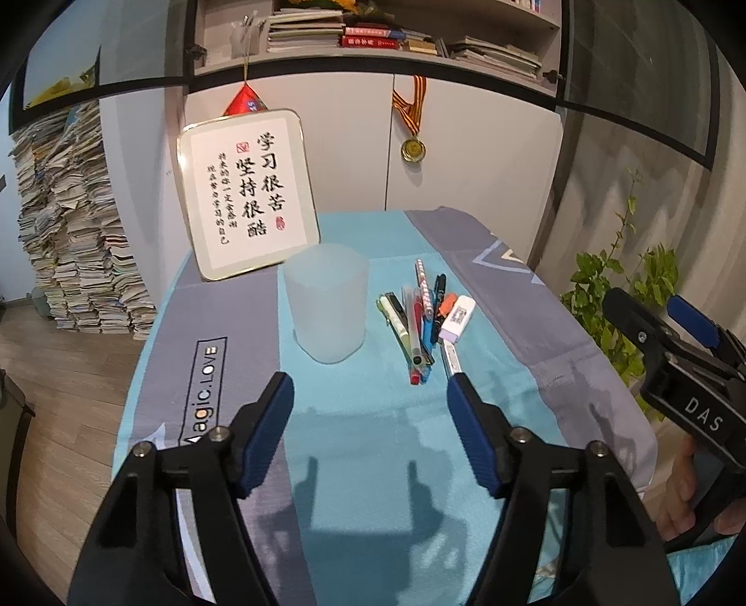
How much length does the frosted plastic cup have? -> 11.5 cm
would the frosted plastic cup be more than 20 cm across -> Nope
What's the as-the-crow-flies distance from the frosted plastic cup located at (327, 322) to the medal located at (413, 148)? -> 56.9 cm
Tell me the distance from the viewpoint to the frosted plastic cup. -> 24.3 cm
